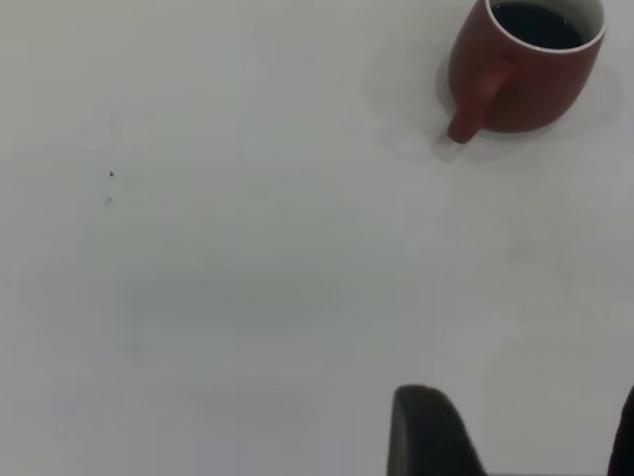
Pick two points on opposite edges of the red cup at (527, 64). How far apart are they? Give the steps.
Physical size ≈ 9.1 cm
Endpoints: (461, 31), (581, 91)
Size in pixels = √((581 - 461)² + (91 - 31)²) = 134 px
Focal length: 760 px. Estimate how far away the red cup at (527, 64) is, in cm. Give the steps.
Distance = focal length × physical size / size in pixels = 760 × 9.1 / 134 = 51.6 cm
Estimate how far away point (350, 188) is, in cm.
54.8
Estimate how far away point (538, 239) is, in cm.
53.0
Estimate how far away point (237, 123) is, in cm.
57.2
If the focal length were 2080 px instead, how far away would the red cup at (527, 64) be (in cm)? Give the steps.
Distance = focal length × physical size / size in pixels = 2080 × 9.1 / 134 = 141.3 cm
